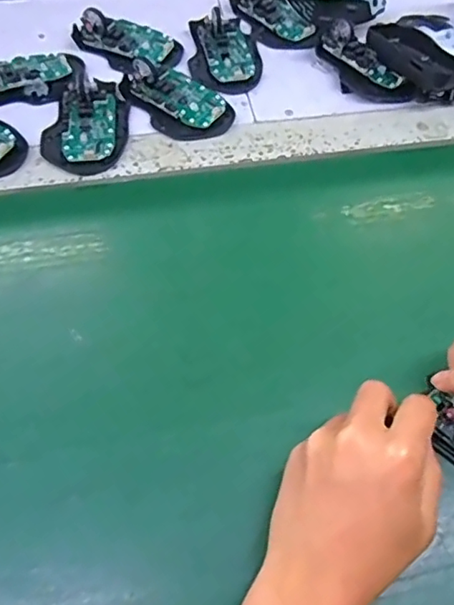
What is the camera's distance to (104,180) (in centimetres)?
46.9

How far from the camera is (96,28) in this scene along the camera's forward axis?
0.561 metres

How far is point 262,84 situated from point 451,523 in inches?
16.67

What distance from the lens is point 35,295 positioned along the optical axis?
1.352 feet

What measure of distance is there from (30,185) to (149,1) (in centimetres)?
31.0

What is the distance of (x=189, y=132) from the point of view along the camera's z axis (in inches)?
19.74

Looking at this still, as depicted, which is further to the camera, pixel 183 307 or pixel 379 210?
pixel 379 210

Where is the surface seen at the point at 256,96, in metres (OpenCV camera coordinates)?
(0.029, -0.204, 0.535)

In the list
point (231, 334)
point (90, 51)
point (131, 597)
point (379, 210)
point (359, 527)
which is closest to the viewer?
point (359, 527)

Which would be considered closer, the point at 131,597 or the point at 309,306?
the point at 131,597

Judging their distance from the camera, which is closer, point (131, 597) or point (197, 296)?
point (131, 597)

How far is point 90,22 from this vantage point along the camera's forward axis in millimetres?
559

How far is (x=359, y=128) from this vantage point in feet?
1.669

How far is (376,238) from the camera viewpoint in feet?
1.420

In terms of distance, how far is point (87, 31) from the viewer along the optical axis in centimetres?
56.3

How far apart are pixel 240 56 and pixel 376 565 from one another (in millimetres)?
474

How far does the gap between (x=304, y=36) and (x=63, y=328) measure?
408 millimetres

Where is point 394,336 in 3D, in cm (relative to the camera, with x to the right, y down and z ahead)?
(12.3, 2.5, 40.3)

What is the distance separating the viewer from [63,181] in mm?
470

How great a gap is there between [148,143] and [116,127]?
34 millimetres

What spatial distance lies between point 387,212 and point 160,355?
216mm

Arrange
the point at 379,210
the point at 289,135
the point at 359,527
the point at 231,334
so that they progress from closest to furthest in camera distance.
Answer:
the point at 359,527 < the point at 231,334 < the point at 379,210 < the point at 289,135

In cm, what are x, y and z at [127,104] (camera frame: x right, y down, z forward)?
(-9.5, -18.9, 52.1)
